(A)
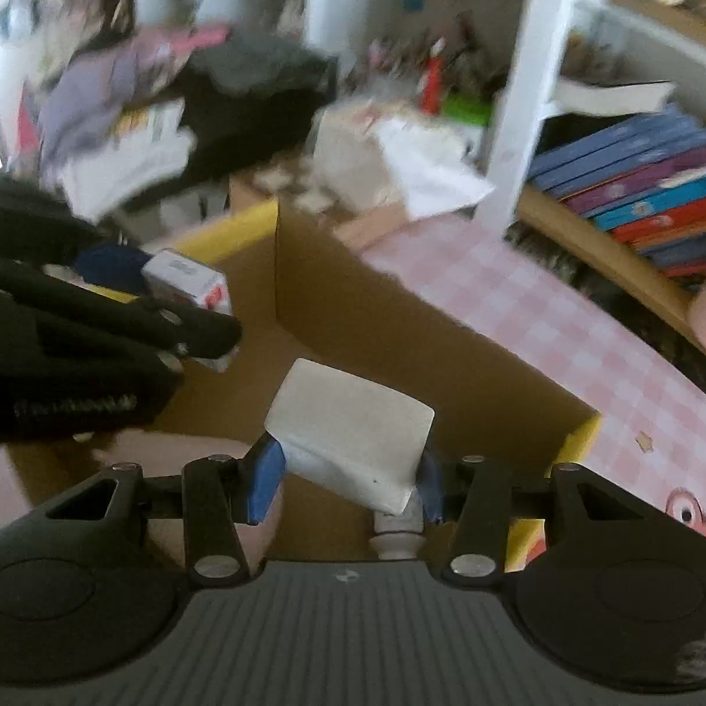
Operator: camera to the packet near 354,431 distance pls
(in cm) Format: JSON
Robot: {"result_cm": 12.4}
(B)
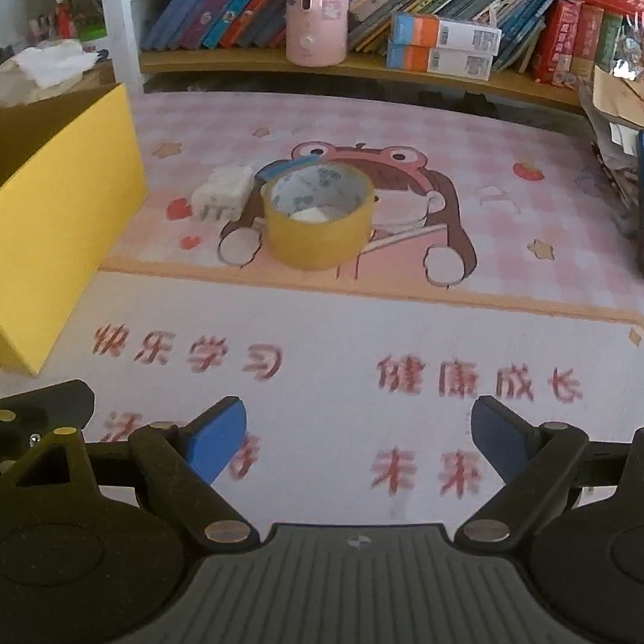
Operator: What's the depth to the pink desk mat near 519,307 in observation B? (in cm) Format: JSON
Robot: {"result_cm": 31.6}
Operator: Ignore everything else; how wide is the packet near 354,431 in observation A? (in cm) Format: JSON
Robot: {"result_cm": 4.7}
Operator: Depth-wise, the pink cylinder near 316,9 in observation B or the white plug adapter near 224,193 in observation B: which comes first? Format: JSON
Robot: {"result": "white plug adapter"}
